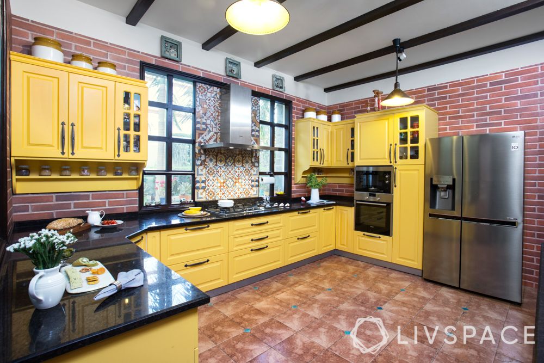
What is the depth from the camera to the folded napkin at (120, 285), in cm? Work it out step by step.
Edge pixels: (93, 297), (143, 280)
Physical size across the view ≈ 21.7 cm
Size in pixels = √((143 − 93)² + (297 − 280)²) = 53 px
Focal length ≈ 270 px
Depth = focal length × physical size ÷ size in pixels = 270 × 21.7 ÷ 53 = 110.5 cm
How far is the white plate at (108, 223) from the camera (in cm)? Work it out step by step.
Edge pixels: (93, 224), (123, 223)
Physical size across the view ≈ 24.3 cm
Size in pixels = √((123 − 93)² + (224 − 223)²) = 30 px
Depth = focal length × physical size ÷ size in pixels = 270 × 24.3 ÷ 30 = 218.7 cm
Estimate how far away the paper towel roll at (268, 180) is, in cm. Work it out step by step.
Edge pixels: (259, 180), (274, 180)
Physical size across the view ≈ 21.2 cm
Size in pixels = 274 − 259 = 15 px
Depth = focal length × physical size ÷ size in pixels = 270 × 21.2 ÷ 15 = 381.6 cm
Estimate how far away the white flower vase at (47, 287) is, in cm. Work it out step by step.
Edge pixels: (47, 268), (47, 309)
Physical size across the view ≈ 13.5 cm
Size in pixels = 309 − 268 = 41 px
Depth = focal length × physical size ÷ size in pixels = 270 × 13.5 ÷ 41 = 88.9 cm
